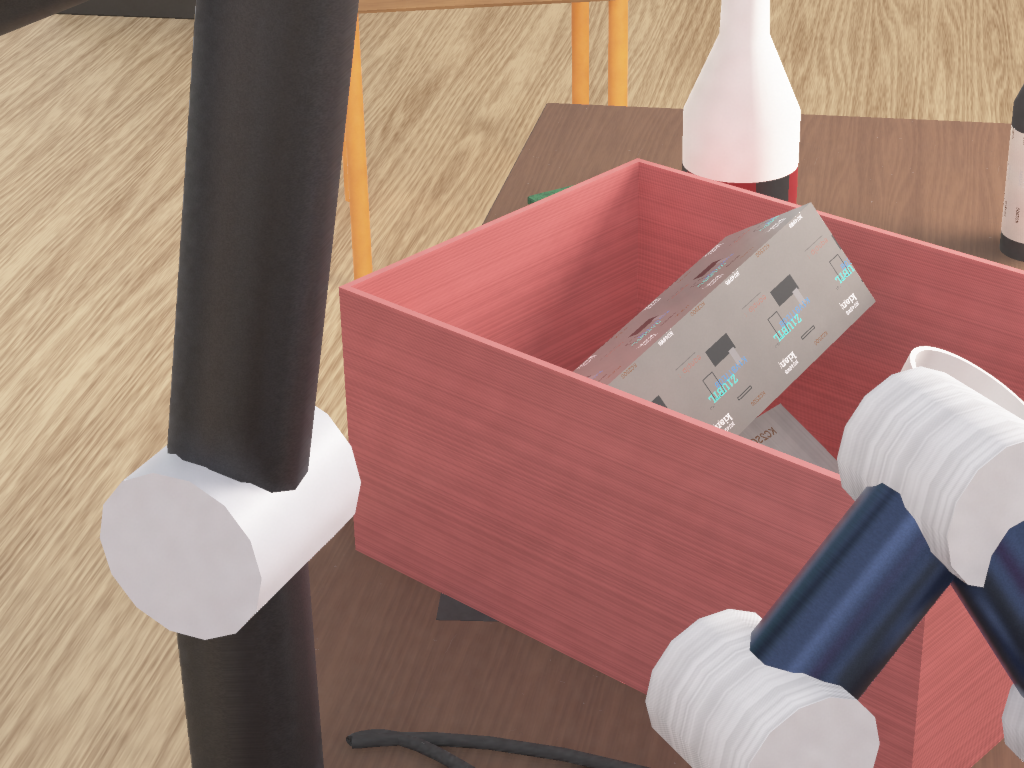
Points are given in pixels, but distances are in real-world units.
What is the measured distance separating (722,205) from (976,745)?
393mm

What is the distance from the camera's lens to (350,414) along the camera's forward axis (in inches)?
45.10

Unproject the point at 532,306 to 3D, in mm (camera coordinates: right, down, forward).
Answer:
(13, -48, 1238)

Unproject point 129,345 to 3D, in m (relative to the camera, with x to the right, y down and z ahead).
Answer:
(-0.541, -0.054, 2.850)

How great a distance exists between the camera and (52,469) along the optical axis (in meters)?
2.534

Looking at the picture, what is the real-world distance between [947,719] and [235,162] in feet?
1.482

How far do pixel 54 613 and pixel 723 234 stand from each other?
1.232 meters

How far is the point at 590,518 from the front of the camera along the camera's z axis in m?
1.036

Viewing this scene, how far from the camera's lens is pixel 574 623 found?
42.30 inches

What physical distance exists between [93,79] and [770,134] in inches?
112.00

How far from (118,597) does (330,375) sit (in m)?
0.581

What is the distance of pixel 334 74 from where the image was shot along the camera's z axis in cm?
72.2

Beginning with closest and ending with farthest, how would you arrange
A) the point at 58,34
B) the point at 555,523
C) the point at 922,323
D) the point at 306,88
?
the point at 306,88, the point at 555,523, the point at 922,323, the point at 58,34

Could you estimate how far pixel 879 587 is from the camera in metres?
0.711

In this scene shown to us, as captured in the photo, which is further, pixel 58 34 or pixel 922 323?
pixel 58 34

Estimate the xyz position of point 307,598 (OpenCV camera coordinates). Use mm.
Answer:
(-87, 91, 856)

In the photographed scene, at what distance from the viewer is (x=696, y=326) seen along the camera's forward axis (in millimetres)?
1065

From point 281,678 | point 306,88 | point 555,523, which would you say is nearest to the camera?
point 306,88

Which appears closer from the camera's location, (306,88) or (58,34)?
(306,88)

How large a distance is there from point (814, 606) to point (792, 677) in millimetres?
27

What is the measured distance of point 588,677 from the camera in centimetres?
107.0

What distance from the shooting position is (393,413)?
1118 millimetres
